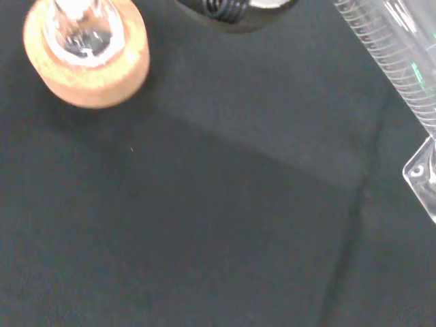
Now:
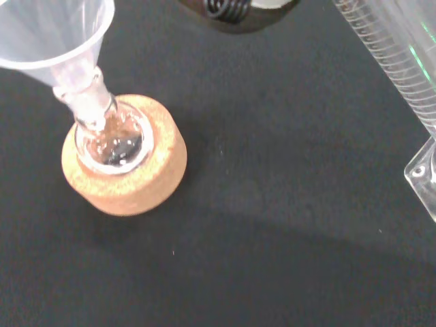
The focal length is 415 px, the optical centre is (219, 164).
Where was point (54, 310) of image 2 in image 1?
[10, 183]
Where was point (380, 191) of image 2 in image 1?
[311, 122]
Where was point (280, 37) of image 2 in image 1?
out of view
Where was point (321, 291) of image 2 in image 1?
[251, 195]
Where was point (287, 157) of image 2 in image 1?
[241, 79]
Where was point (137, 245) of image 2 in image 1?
[95, 136]
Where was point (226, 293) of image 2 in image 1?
[174, 188]
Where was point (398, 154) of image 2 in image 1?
[331, 94]
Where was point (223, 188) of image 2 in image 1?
[181, 97]
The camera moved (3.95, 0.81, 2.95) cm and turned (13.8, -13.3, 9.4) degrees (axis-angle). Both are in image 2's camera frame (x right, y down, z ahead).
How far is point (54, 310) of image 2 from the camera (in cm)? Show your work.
In image 1: (10, 183)
Lens distortion: small
With the camera's turn undone = (10, 183) rotated by (-13.8, 13.3, -9.4) degrees = (127, 306)
Parallax in x = 127 - 54 = 73 px
Pixels from centre = 127 - 219 = -92 px
Depth = (focal length × move right - pixels from centre × move ahead) / parallax = (415 × 3.95 - (-92) × 2.95) / 73 = (1639.25 - (-271.4)) / 73 = 1910.65 / 73 = 26.2 cm
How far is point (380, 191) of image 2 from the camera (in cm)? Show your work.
In image 1: (311, 122)
Lens distortion: small
With the camera's turn undone = (311, 122) rotated by (-13.8, 13.3, -9.4) degrees = (419, 199)
Parallax in x = 419 - 380 = 39 px
Pixels from centre = 419 - 219 = 200 px
Depth = (focal length × move right - pixels from centre × move ahead) / parallax = (415 × 3.95 - 200 × 2.95) / 39 = (1639.25 - 590) / 39 = 1049.25 / 39 = 26.9 cm
